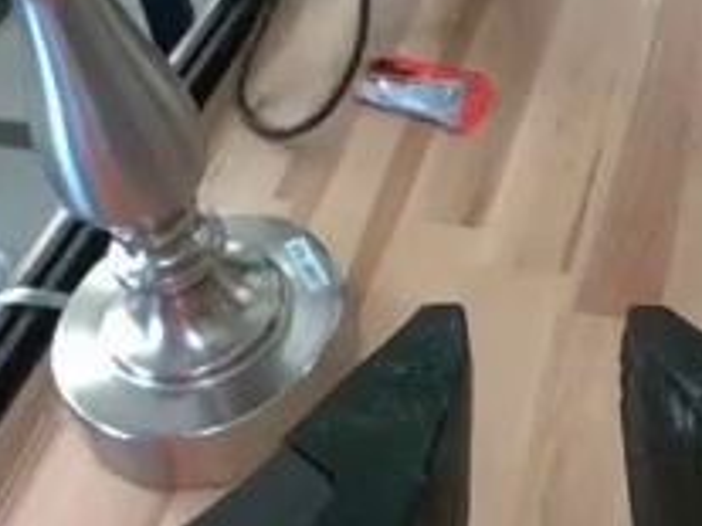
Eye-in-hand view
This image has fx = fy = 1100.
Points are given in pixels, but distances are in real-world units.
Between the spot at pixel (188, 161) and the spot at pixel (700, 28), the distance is 34 centimeters.
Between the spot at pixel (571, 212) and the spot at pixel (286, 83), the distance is 20 centimeters.
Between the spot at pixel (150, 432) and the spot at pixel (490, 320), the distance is 15 centimeters.
